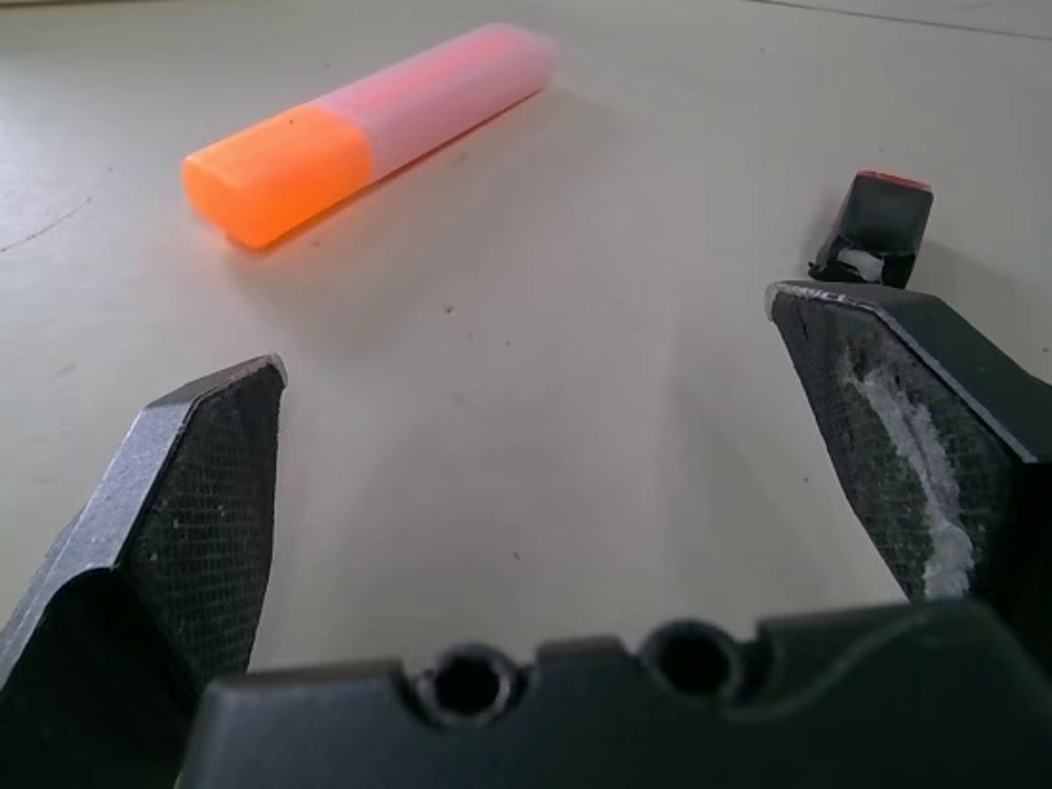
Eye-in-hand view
The width across the highlighter works out to 2.4 cm.
The z-distance from the camera to the highlighter is 15.6 cm.
